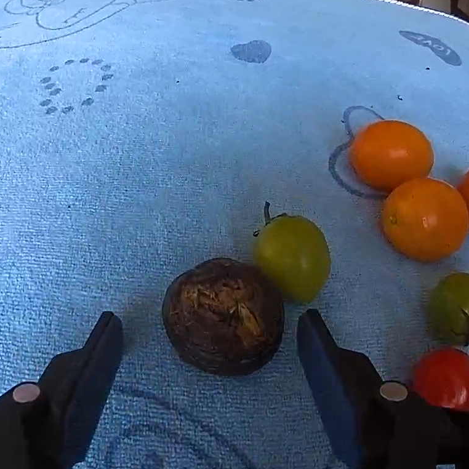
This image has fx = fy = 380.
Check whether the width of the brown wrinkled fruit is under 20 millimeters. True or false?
false
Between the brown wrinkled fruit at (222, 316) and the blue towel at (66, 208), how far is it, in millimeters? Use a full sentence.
The segment joining the blue towel and the brown wrinkled fruit has a length of 90 millimeters.
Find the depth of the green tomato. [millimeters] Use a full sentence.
Seen from the camera, the green tomato lies at a depth of 128 millimeters.
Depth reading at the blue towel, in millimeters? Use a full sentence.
From the lens, the blue towel is about 160 millimeters away.
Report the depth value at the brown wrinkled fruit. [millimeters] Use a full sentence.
From where the picture was taken, the brown wrinkled fruit is about 112 millimeters away.
